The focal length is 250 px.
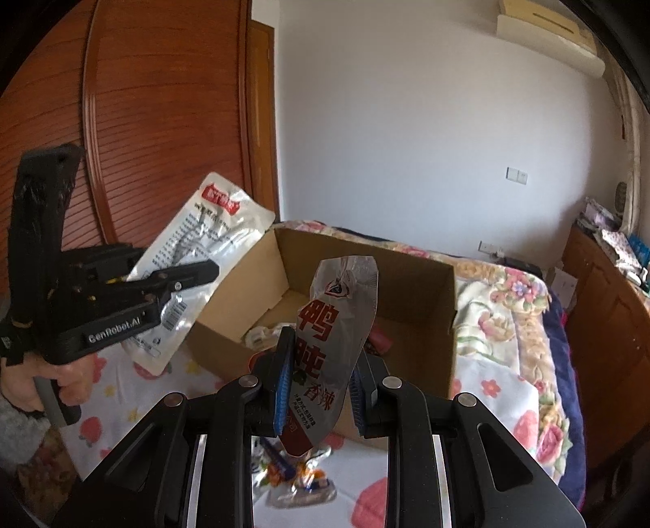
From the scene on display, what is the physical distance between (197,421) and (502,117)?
6.325ft

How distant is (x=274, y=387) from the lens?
74 mm

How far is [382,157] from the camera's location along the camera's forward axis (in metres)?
1.659

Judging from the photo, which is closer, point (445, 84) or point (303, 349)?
point (303, 349)

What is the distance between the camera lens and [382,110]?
147.2 cm

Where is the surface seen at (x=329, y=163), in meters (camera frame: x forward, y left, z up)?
(1.875, -0.090, 0.845)

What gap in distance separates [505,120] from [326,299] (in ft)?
6.105

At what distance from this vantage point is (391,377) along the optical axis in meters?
0.079

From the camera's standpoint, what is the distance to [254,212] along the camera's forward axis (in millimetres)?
213

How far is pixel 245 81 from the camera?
838mm

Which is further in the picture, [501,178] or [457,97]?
[501,178]

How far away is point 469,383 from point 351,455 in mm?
192

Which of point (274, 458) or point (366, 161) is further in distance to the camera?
point (366, 161)

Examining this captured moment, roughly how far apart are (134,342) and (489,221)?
1.961 meters

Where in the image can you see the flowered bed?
[512, 325]

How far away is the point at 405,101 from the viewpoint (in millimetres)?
1360

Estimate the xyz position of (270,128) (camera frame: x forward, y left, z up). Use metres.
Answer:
(1.818, 0.395, 1.164)

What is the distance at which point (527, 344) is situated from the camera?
1.954ft
